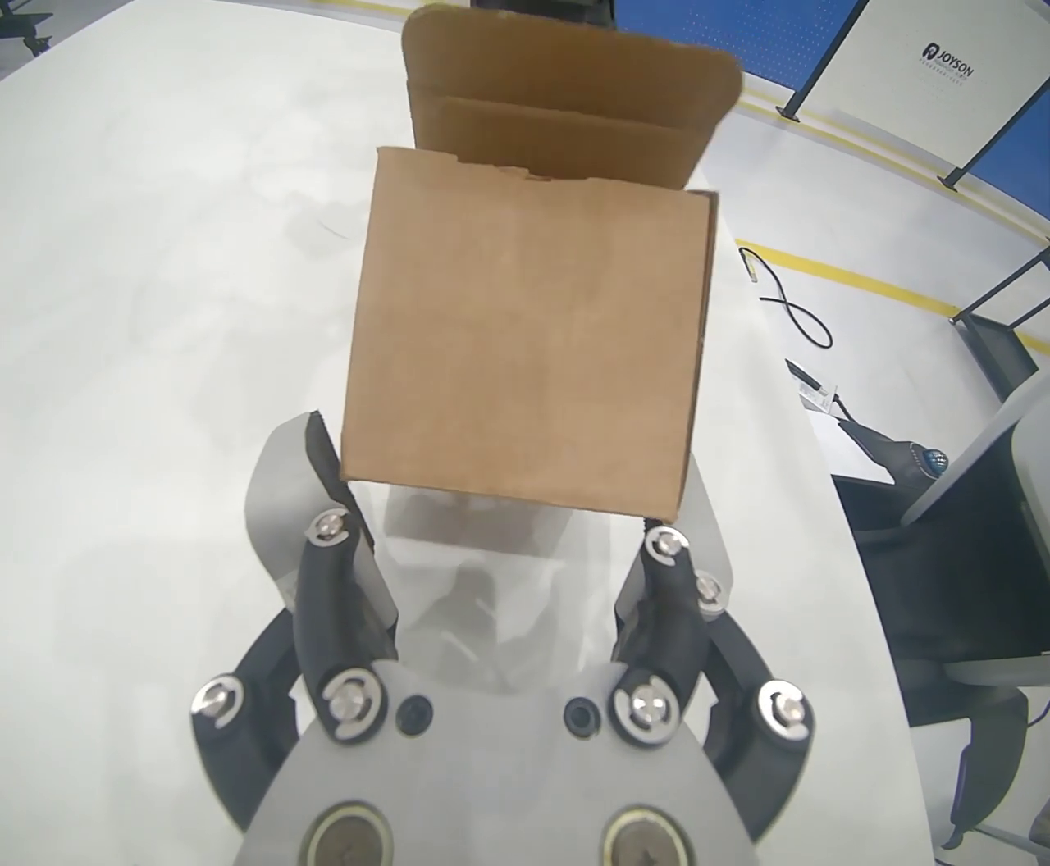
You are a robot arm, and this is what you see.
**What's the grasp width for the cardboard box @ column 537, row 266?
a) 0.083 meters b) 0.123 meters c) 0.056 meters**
a)

